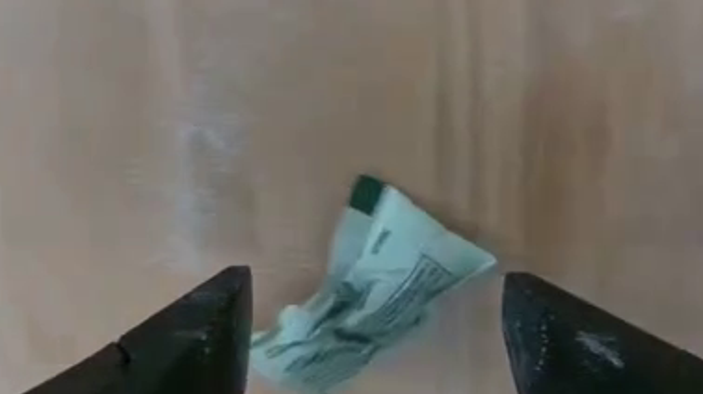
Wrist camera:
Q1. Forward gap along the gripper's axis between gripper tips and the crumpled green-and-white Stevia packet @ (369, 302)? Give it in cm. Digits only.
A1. 1.3

